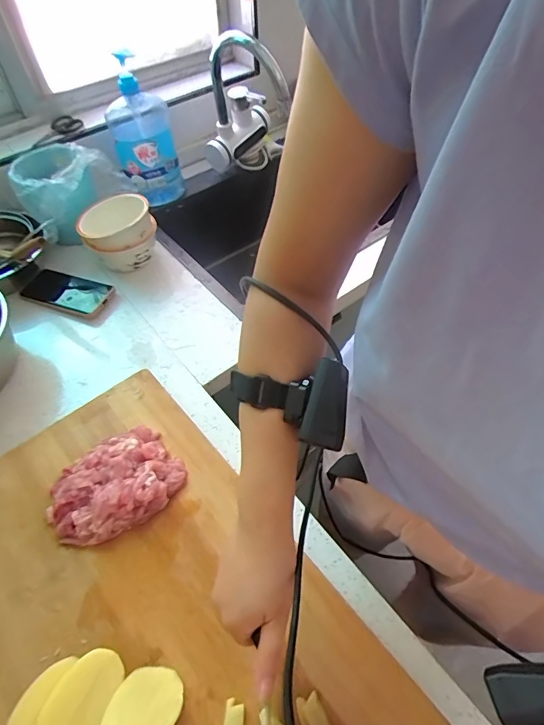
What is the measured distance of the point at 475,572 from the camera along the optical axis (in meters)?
0.331

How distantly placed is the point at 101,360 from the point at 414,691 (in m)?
0.576

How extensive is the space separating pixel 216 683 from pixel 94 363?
0.456 m

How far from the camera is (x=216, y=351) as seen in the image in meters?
0.673

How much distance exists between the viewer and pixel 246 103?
86.2 centimetres

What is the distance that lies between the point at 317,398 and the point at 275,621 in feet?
0.583

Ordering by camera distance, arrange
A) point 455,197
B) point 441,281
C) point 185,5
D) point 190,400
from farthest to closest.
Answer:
1. point 185,5
2. point 190,400
3. point 441,281
4. point 455,197

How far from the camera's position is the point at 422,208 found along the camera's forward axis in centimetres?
19.2

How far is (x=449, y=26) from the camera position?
0.158 m

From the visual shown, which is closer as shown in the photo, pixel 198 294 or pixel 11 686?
pixel 11 686

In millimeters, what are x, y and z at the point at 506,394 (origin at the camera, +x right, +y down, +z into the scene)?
(117, 16, 207)

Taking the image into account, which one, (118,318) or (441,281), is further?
(118,318)

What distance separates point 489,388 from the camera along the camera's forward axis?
213 mm

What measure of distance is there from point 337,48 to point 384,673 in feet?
1.669

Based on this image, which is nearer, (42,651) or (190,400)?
(42,651)

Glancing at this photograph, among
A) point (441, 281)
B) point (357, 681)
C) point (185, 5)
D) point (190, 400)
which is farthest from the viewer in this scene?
point (185, 5)

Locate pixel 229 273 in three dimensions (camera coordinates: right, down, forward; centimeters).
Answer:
(-11.2, -23.4, 109.5)

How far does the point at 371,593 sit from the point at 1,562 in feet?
1.367

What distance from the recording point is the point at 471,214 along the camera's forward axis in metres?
0.178

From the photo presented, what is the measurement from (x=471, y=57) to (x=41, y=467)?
587 millimetres

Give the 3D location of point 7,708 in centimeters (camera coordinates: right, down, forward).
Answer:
(-25.1, 32.7, 39.3)

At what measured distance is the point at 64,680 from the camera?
0.384 metres

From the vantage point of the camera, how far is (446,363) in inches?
8.81
